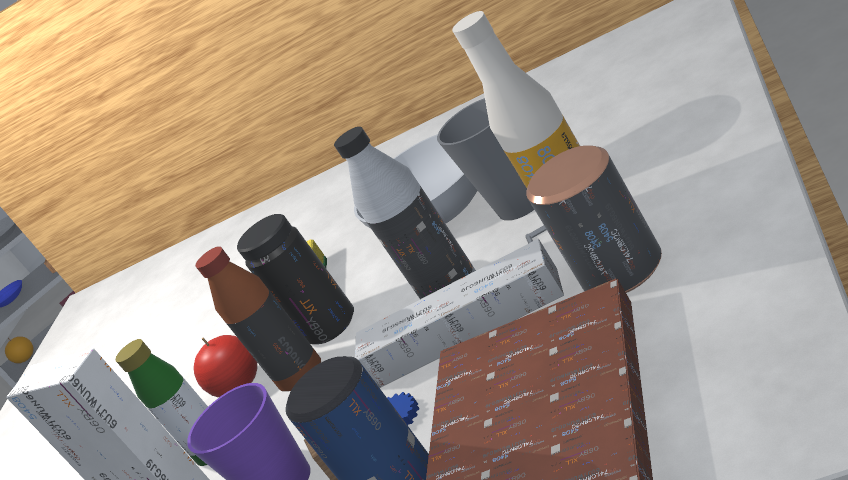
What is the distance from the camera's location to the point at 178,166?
1.595 metres

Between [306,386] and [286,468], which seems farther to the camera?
[286,468]

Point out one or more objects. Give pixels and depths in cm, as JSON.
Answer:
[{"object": "jar", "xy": [296, 278], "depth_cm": 111.4}, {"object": "can", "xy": [594, 219], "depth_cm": 90.7}]

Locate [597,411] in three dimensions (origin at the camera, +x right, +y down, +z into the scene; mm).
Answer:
(122, 120, 802)

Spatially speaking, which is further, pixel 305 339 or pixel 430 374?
pixel 305 339

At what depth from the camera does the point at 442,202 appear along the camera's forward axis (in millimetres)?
1167

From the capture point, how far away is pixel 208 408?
985 mm

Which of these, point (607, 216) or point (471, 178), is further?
point (471, 178)

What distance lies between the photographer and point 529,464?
0.796m

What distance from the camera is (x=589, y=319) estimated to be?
89.6cm

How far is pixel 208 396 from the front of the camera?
119.9 centimetres

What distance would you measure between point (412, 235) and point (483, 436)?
245 mm

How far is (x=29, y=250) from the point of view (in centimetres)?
416.4

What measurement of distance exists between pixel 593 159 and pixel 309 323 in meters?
0.364

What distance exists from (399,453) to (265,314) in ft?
0.932

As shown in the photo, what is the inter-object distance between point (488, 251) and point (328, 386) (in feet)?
1.111

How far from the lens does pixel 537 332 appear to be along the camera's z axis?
0.920 m

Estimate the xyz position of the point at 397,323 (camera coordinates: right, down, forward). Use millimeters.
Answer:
(-24, 75, 1030)
